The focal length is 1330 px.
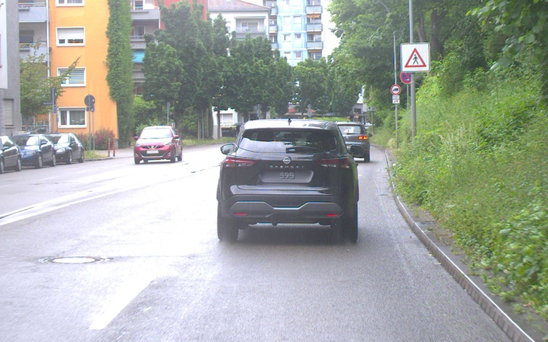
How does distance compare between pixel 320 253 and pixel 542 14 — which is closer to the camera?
pixel 542 14

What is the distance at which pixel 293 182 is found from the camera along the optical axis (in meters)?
16.0

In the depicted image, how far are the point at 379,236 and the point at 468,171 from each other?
279cm

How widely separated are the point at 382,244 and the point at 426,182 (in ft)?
23.3

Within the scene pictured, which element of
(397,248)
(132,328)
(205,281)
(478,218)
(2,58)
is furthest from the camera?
(2,58)

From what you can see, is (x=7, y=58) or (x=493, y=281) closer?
(x=493, y=281)

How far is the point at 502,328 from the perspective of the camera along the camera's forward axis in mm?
10049

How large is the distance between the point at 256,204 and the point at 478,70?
26.5m

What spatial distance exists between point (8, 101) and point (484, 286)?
5519 centimetres

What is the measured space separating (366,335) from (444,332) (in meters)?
0.62

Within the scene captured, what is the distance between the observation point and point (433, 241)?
57.8 ft

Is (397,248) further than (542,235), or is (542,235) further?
(397,248)

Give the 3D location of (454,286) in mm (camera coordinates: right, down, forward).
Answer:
(1723, 1096, 12701)

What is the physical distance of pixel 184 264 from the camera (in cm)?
1462

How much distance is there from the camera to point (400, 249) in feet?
54.1

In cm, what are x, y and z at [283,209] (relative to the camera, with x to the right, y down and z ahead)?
(12, 46, 1604)

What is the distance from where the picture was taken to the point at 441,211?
2056cm

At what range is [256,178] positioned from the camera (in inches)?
633

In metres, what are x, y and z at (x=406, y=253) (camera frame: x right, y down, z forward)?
(1.59, 0.99, 15.95)

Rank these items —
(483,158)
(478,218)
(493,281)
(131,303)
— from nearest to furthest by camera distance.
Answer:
(131,303) < (493,281) < (478,218) < (483,158)

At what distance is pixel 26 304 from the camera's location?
11285 mm

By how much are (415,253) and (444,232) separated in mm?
1339

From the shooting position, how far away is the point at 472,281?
12664 millimetres
